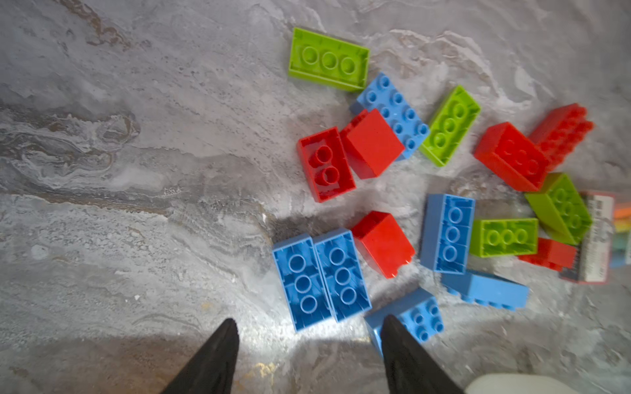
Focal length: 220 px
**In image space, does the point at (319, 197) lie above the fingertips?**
yep

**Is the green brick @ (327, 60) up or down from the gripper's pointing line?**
up

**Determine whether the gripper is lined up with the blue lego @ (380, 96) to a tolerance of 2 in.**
nope

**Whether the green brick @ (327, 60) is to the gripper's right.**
yep

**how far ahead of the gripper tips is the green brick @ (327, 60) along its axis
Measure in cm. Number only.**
15

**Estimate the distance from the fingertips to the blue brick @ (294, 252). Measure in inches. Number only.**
3

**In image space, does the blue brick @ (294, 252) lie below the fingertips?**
nope

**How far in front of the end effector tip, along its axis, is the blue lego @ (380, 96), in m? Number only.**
0.13

